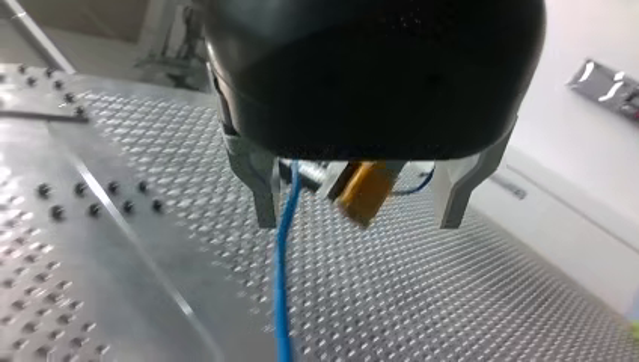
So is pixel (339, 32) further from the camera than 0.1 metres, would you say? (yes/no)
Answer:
no
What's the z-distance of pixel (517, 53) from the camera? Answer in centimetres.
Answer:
It's about 7.7 centimetres away.
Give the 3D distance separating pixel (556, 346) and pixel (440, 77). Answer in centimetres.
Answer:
They're about 61.2 centimetres apart.
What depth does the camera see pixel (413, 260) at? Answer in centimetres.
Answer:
Close to 60.0 centimetres.
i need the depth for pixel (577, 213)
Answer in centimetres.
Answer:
Maybe 114.2 centimetres.
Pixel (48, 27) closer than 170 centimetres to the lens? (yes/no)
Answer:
no
